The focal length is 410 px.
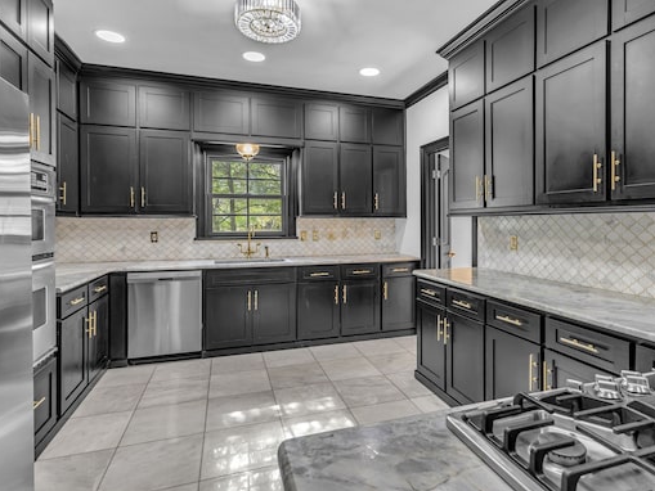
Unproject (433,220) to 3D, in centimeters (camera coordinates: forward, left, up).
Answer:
(469, -122, 29)

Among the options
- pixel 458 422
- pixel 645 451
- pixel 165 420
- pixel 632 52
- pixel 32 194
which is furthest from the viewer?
pixel 165 420

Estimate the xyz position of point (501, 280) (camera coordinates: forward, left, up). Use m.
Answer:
(2.88, -1.25, -0.25)

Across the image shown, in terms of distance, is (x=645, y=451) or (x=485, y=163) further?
(x=485, y=163)

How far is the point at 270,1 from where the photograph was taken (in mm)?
2586

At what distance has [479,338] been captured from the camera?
261cm

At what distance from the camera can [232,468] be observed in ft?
7.47

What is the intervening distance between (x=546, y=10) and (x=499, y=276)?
1.78 metres

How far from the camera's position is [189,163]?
4.39m

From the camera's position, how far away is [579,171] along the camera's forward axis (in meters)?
2.17

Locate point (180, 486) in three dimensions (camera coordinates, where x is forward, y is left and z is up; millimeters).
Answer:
(2143, 734, -1217)

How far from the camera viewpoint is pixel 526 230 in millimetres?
3115

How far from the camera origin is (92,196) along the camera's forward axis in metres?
4.13

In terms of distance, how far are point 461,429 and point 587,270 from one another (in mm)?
2318

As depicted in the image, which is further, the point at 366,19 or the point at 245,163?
the point at 245,163

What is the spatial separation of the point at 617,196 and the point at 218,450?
8.46ft

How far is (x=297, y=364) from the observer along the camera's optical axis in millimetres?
3926

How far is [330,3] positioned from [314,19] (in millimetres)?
264

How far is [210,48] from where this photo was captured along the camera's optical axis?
11.9 ft

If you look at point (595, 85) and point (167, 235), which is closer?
point (595, 85)

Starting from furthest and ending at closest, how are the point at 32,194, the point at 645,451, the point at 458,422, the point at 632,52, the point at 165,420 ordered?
the point at 165,420 → the point at 32,194 → the point at 632,52 → the point at 458,422 → the point at 645,451

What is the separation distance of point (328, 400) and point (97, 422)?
157cm

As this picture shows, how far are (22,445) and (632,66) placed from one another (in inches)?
126
